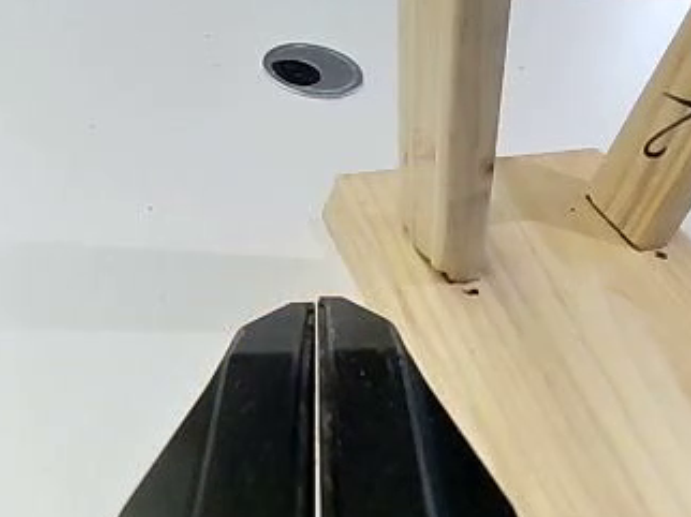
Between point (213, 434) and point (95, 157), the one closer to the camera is point (213, 434).
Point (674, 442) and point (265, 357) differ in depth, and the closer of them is point (265, 357).
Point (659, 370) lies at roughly 9.8 inches from the camera.
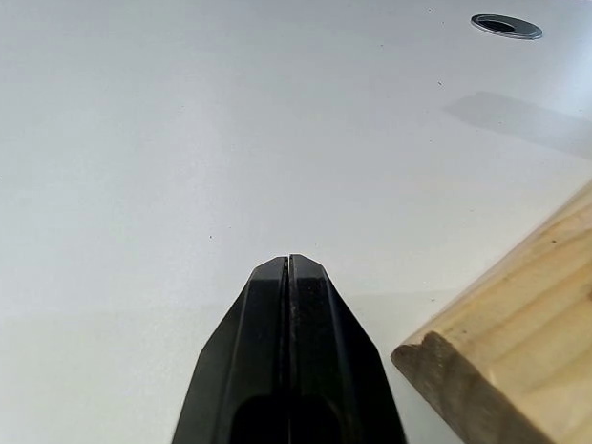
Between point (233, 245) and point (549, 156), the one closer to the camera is point (233, 245).
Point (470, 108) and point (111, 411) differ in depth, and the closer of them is point (111, 411).
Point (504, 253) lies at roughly 4.5 inches from the camera.
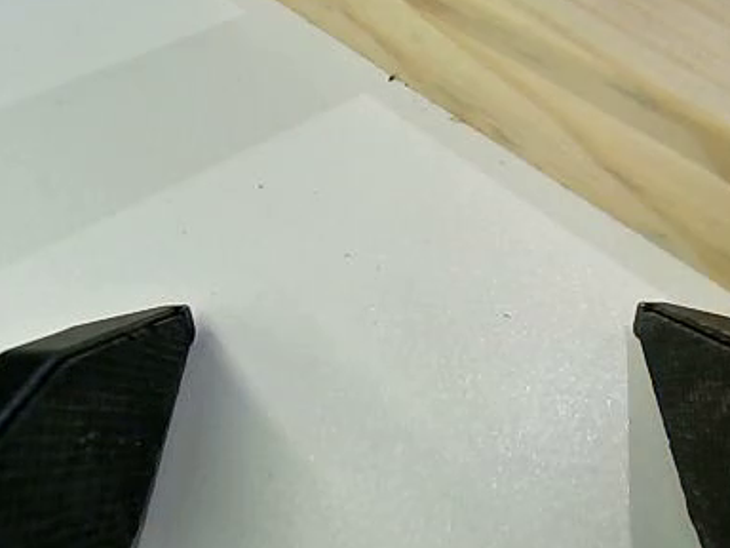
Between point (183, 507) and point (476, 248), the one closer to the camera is point (183, 507).
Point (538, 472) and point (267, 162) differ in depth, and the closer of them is point (538, 472).
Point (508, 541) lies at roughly 3.2 inches from the camera.
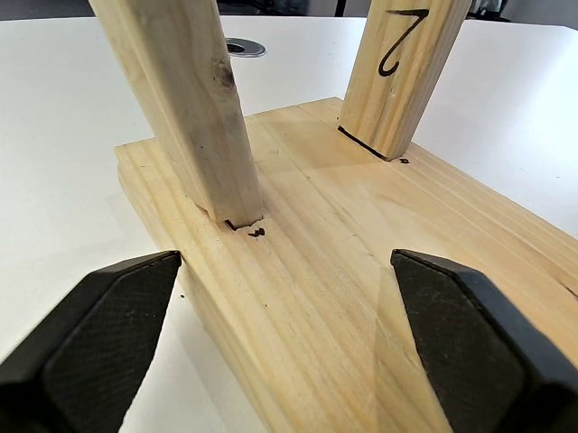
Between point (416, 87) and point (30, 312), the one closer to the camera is point (30, 312).
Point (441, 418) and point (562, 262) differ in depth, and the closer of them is point (441, 418).
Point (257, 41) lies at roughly 12.4 inches from the camera.
